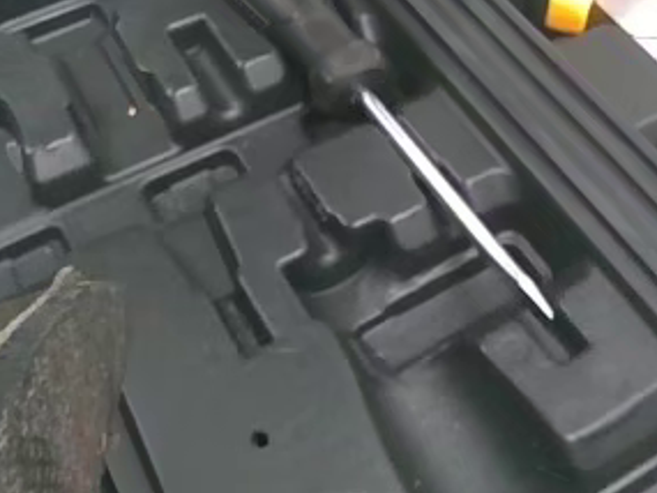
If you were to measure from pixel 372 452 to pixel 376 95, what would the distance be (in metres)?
0.088

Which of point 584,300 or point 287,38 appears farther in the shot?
point 287,38

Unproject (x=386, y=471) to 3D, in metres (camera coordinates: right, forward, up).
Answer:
(0.010, 0.161, -0.040)

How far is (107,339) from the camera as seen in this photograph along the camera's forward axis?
0.098 m

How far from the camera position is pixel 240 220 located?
0.634 ft

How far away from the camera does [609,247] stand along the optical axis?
0.177 m

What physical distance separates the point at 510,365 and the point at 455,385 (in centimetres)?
1.2

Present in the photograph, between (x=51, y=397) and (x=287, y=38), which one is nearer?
(x=51, y=397)

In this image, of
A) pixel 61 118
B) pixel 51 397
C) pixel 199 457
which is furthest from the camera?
pixel 61 118

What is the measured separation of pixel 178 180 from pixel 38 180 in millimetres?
31

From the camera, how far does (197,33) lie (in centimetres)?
22.9

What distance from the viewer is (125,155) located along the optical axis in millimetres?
214

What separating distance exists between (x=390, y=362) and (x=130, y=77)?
0.103 m

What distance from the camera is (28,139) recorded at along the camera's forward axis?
20.8cm

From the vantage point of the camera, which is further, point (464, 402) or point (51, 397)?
point (464, 402)

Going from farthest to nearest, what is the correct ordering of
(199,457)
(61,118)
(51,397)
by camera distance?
(61,118)
(199,457)
(51,397)

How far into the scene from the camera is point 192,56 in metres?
0.228

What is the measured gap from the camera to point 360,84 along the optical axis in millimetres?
212

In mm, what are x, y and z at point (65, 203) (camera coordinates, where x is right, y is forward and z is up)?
(-60, 209, 10)

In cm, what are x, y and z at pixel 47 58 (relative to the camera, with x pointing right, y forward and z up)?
(-6.9, 22.6, 4.7)

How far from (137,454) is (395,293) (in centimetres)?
5.9

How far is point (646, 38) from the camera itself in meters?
0.209

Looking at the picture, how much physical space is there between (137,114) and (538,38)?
0.321 ft
